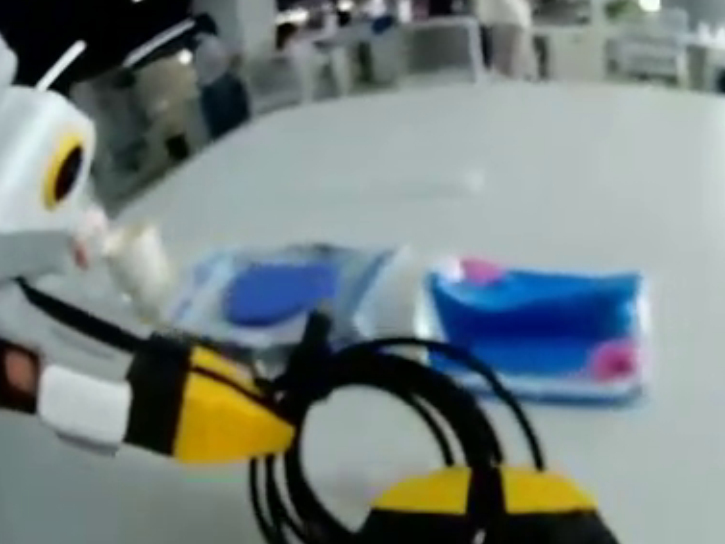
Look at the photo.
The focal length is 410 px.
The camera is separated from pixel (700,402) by 15.6 centimetres.
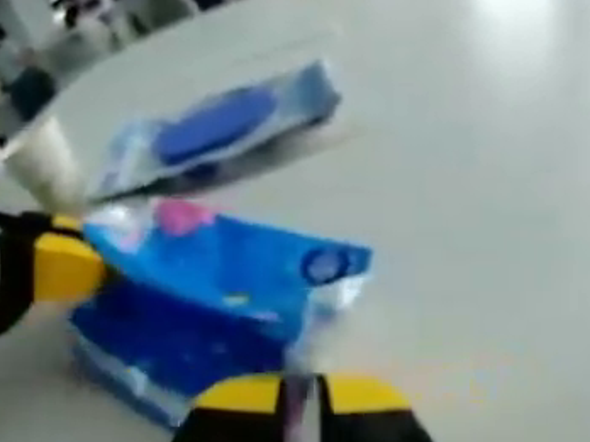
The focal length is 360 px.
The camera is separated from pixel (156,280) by 14.8 centimetres.
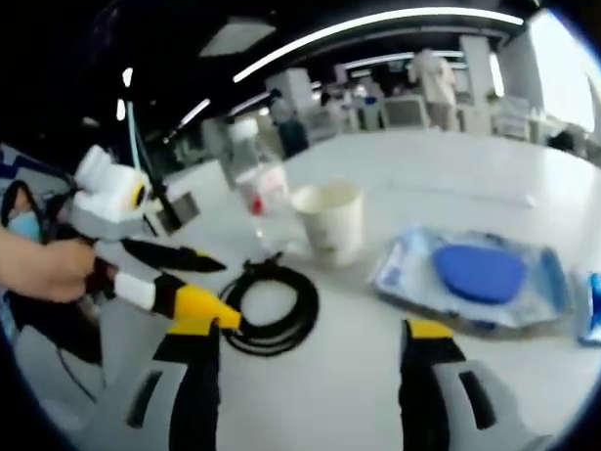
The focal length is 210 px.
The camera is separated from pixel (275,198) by 23.6 centimetres.
